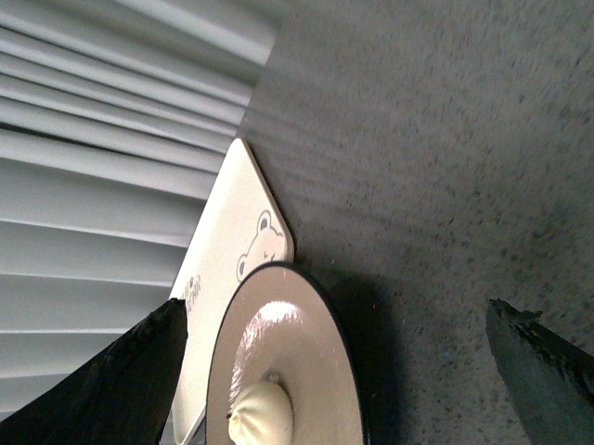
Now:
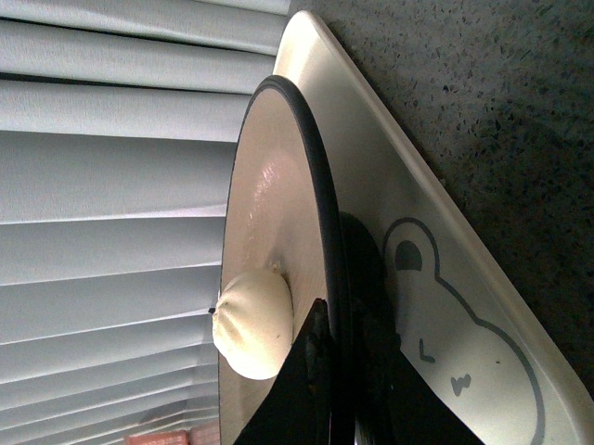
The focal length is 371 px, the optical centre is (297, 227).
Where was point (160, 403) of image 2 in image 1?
out of view
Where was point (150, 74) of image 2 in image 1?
[161, 155]
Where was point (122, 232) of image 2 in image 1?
[108, 250]
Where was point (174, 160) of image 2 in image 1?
[157, 205]
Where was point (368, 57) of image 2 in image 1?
[258, 158]
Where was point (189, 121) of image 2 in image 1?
[174, 181]
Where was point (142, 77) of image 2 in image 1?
[156, 156]
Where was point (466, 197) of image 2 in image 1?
[277, 197]
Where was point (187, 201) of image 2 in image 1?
[160, 230]
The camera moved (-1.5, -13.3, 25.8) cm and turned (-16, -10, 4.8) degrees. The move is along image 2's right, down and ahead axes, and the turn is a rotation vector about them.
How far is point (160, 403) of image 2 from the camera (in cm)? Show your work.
Same point in image 1: out of view, so can't triangulate
Estimated depth ≈ 100.2 cm
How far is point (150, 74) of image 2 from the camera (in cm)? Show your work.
Same point in image 1: (161, 155)
Lens distortion: small
With the camera's turn undone = (161, 155) rotated by (16, 10, -4.8) degrees = (212, 55)
Disparity in x = 212 − 150 = 62 px
Pixels from centre = 212 − 297 = -85 px
Depth = (focal length × move right − pixels from centre × move ahead) / disparity = (371 × (-1.5) − (-85) × 25.8) / 62 = (-556.5 − (-2193)) / 62 = 1636.5 / 62 = 26.4 cm
